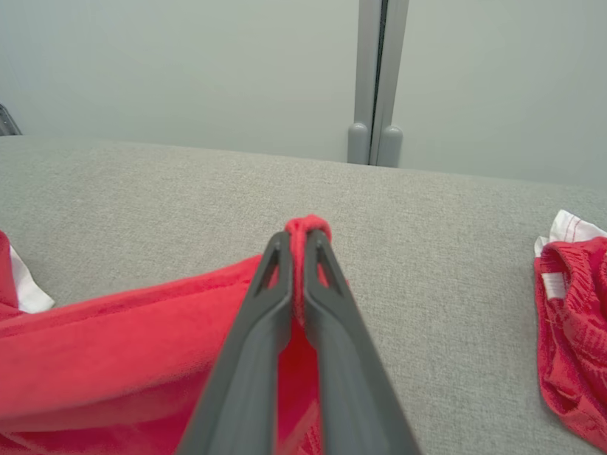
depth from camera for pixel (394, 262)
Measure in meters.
The camera sees pixel (394, 262) at a depth of 0.299 meters.
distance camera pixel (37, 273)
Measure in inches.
Seen from the camera, pixel (37, 273) lies at a depth of 11.7 inches.
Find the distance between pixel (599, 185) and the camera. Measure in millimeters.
In camera coordinates, pixel (599, 185) has a depth of 686 millimeters.
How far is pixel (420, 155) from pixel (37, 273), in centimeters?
Going straight from pixel (420, 155) to pixel (37, 273) covers 66.7 centimeters.
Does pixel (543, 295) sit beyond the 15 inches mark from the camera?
no
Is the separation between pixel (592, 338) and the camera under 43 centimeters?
yes
